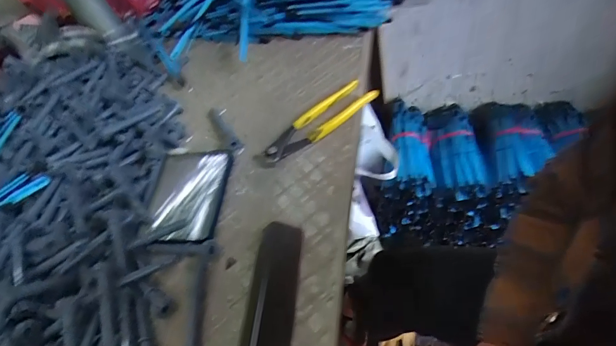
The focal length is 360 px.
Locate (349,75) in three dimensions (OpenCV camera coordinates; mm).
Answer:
(60, -141, 525)

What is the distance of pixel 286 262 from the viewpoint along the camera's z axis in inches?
15.06

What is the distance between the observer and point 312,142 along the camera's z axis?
0.45 m

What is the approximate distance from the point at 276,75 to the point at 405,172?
390 mm

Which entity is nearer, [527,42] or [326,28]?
[326,28]

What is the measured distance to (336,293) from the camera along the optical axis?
0.34 m

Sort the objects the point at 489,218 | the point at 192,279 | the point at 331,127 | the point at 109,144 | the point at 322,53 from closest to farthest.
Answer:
the point at 192,279 < the point at 331,127 < the point at 109,144 < the point at 322,53 < the point at 489,218

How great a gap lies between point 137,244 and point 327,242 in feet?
0.72

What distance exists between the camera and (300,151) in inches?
17.87

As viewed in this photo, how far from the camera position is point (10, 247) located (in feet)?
1.28

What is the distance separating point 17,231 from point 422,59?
2.520 ft

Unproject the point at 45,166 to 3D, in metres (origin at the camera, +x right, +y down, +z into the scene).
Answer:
(-0.347, -0.009, 0.480)

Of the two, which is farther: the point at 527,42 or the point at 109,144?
the point at 527,42

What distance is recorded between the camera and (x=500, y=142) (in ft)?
2.67

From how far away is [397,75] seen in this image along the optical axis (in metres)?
0.84

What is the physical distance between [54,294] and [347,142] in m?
0.37

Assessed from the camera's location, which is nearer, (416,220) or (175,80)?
(175,80)

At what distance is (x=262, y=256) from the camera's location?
0.38 m

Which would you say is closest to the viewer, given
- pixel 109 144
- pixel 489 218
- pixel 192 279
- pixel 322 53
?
pixel 192 279

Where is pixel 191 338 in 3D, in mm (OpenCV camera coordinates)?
(-112, 159, 350)

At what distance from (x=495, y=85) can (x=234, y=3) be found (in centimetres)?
62.8

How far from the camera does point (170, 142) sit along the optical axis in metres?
0.51

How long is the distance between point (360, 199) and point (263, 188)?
0.46m
